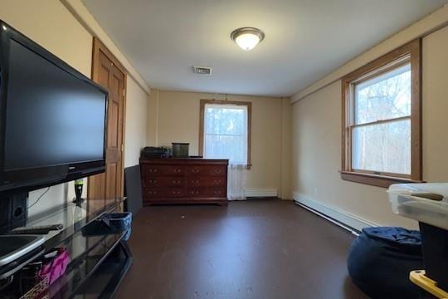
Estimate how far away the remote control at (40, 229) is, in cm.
115.5
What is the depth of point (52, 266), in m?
1.357
